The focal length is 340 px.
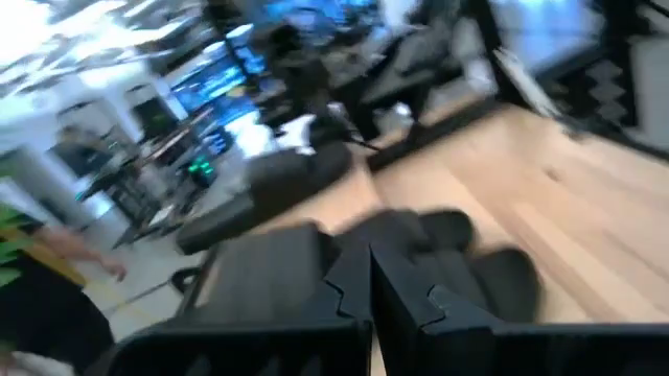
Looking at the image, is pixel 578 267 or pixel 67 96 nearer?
pixel 578 267

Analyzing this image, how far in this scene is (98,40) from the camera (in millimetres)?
4143

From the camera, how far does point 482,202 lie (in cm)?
47.4

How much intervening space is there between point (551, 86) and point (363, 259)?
73.4 centimetres

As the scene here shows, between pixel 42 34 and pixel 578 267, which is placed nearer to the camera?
pixel 578 267

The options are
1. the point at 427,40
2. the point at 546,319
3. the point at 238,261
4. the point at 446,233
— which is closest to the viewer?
the point at 238,261

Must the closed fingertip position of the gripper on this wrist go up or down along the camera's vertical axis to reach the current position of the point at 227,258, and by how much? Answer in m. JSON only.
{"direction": "down", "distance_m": 0.029}

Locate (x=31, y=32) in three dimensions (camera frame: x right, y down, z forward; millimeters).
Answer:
(-3516, -1829, 3869)

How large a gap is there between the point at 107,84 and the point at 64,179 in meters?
1.305

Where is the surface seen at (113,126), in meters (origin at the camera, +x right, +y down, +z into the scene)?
(-2.878, -0.833, 4.317)

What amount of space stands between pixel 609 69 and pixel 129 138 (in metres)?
4.978

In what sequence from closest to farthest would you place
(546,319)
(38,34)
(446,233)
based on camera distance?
(546,319), (446,233), (38,34)

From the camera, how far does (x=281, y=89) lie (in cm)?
50.4

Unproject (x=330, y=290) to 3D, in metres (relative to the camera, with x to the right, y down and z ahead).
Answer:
(-0.001, 0.021, 0.070)

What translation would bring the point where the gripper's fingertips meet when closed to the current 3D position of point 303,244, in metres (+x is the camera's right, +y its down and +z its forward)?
(-0.033, 0.017, 0.122)

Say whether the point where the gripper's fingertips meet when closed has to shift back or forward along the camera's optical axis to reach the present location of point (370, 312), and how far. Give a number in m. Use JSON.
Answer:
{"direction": "back", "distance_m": 0.046}

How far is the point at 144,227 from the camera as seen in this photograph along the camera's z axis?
4.412 metres

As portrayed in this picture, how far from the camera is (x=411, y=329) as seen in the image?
6.3 centimetres

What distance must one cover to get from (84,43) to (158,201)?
6.909 feet

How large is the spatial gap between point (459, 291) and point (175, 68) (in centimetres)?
510.6

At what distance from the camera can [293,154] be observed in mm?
398

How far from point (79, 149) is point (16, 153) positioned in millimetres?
624

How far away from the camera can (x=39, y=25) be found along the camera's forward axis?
3889 millimetres

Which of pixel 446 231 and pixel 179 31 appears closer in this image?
pixel 446 231

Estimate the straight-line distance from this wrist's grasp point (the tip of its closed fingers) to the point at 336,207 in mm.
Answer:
245

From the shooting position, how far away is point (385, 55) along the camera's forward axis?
3.774 ft

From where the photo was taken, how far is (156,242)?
4.046 m
